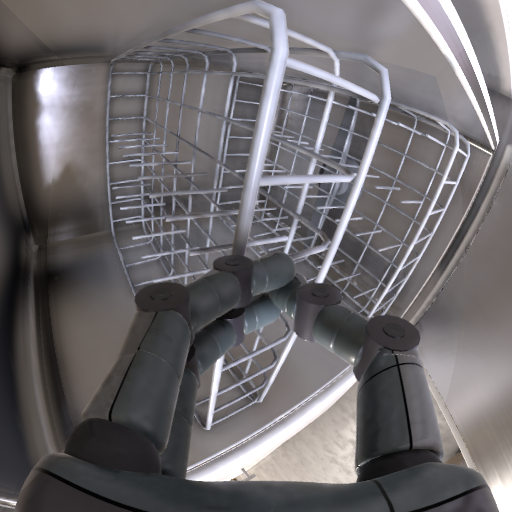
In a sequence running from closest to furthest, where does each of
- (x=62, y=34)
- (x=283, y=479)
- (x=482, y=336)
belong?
(x=62, y=34)
(x=482, y=336)
(x=283, y=479)

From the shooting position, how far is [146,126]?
1.529 feet

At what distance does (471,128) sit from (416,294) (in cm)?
33.7

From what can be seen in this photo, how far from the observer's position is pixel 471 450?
0.247m

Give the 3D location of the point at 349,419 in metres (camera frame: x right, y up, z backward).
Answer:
(0.355, -0.621, -0.834)

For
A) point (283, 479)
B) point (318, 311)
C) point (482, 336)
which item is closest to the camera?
point (318, 311)

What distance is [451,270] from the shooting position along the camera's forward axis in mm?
382

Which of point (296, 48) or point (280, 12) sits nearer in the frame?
point (280, 12)

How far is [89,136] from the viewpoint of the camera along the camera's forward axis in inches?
15.95

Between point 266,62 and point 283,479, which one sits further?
point 283,479

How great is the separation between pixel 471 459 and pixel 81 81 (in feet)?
3.125

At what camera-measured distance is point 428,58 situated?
84 mm

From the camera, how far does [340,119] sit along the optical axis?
502 millimetres

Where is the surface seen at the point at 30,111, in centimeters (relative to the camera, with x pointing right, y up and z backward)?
(-40.1, 25.7, -30.1)

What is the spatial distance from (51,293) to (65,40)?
16.01 inches

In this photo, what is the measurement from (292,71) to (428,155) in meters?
0.273

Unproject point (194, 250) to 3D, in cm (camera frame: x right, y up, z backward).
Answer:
(-3.8, 0.3, -16.1)

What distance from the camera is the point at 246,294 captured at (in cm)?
10.2

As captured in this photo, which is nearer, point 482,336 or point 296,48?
point 296,48

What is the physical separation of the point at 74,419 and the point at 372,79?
51.7cm

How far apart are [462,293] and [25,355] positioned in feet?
2.195

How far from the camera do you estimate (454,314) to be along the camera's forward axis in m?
0.353

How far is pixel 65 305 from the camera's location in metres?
0.369
